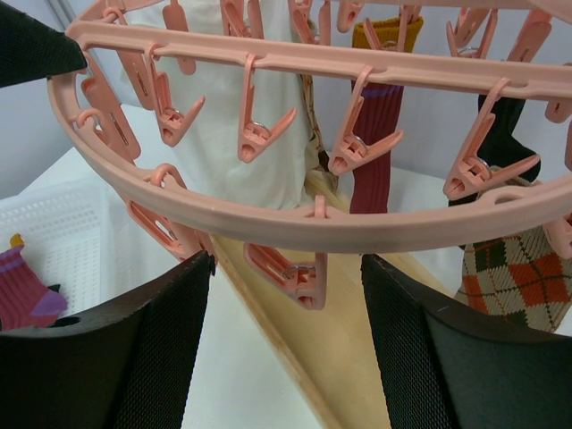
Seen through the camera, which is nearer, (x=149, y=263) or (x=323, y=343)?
(x=323, y=343)

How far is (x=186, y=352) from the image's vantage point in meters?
0.12

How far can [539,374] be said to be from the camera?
4.9 centimetres

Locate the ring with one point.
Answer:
(402,228)

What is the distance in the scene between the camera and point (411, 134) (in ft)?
2.11

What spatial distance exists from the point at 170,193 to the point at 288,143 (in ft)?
1.27

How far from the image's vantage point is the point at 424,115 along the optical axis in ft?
1.99

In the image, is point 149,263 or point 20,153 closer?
point 149,263

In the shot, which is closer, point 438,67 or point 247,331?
point 438,67

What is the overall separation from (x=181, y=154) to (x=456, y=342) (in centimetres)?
46.5

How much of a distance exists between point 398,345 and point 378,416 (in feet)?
1.32

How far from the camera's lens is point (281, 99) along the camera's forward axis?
45.8cm

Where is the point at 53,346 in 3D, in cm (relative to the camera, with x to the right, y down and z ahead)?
(-3.5, 1.9, 5.1)

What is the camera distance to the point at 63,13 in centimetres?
74.6

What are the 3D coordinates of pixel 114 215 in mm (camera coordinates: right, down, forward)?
(-325, -3, 645)

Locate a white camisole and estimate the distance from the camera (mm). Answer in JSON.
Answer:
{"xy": [277, 174], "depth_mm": 541}

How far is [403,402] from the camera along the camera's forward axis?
96 millimetres

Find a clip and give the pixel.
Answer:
[296, 273]

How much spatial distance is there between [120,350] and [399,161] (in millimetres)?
693

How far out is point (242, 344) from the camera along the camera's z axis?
50.6 centimetres
